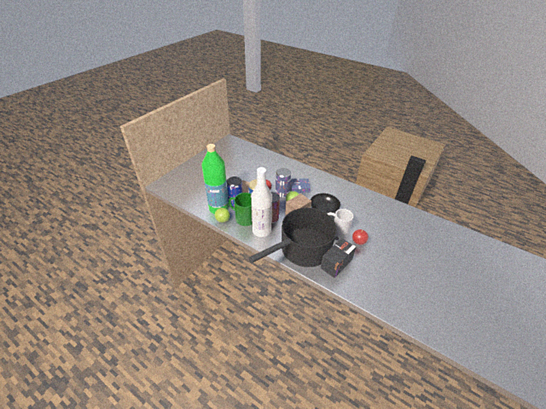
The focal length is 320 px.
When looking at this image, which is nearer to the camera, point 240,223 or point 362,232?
point 362,232

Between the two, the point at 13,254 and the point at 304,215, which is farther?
the point at 13,254

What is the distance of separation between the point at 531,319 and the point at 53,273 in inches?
99.18

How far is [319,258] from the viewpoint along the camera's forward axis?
1.146 m

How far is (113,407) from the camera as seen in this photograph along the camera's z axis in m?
1.546

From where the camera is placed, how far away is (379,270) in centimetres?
116.6

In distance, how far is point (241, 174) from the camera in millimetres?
1577

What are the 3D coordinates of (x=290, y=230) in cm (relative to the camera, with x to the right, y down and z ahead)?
(7.0, 10.4, 128.7)

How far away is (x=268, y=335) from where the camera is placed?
182.4cm

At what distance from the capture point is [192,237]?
6.449 ft

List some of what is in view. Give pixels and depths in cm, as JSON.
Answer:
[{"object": "bottle", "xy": [261, 206], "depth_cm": 116.5}, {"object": "box", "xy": [300, 185], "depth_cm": 147.8}, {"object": "pot", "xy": [304, 233], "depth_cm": 128.7}, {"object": "can", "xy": [282, 181], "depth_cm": 139.0}]

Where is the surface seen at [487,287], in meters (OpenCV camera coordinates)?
(0.750, 0.291, 1.121)

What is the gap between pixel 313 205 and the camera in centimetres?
140.1

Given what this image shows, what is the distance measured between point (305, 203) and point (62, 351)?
1.568 m

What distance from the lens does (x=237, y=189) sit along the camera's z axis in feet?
4.389

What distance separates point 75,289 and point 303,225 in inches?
63.41

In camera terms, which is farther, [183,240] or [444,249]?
[183,240]

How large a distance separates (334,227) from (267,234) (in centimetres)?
27.1
